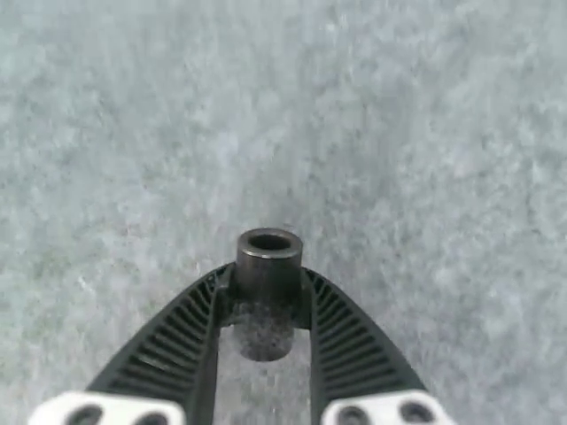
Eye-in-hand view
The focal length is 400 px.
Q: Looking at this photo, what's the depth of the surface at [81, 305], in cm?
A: 16.4 centimetres
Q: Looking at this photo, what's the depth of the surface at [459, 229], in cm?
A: 17.2 centimetres
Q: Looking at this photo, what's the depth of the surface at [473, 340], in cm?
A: 15.6 centimetres
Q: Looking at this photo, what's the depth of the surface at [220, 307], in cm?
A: 11.4 centimetres
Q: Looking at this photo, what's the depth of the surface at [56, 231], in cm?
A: 17.6 centimetres
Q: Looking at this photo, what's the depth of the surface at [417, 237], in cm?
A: 17.0 centimetres
